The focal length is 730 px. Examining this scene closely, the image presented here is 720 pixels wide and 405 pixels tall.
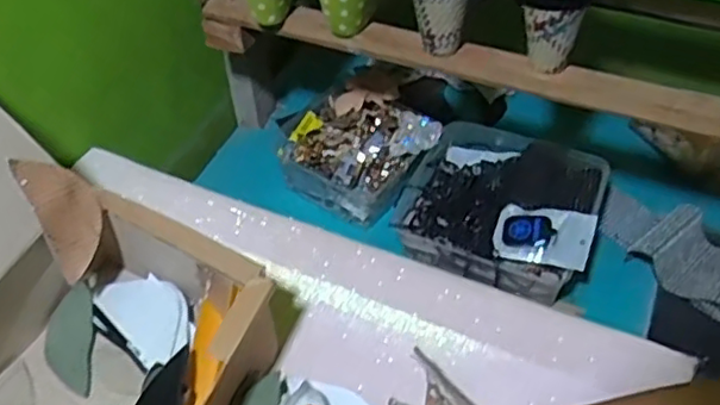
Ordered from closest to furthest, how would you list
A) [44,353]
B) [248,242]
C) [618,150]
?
[44,353]
[248,242]
[618,150]

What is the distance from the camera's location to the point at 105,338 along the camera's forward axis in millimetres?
625

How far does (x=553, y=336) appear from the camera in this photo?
611 millimetres

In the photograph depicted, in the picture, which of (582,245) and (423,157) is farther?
(423,157)

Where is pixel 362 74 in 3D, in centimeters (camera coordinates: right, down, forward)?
(0.3, -17.9, 100.8)

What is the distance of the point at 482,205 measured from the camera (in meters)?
0.82

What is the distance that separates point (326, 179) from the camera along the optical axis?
2.783 ft

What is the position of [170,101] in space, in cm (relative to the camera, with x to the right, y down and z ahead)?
(-23.2, -12.3, 87.2)

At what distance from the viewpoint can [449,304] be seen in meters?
0.63

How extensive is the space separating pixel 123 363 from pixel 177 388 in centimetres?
6.8

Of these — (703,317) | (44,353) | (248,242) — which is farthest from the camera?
(703,317)

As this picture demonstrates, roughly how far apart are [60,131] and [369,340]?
395 mm

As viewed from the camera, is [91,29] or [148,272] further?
[91,29]

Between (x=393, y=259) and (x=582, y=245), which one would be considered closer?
(x=393, y=259)

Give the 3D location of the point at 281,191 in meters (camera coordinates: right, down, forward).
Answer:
(-0.101, -0.015, 0.922)

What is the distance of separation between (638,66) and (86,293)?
0.72 metres

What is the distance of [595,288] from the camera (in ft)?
2.61

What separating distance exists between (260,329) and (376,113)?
1.297 feet

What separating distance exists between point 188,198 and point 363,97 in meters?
0.29

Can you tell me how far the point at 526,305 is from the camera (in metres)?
0.63

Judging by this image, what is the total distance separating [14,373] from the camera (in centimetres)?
60.5

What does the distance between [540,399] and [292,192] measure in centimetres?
42.4

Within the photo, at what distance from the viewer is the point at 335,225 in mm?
884
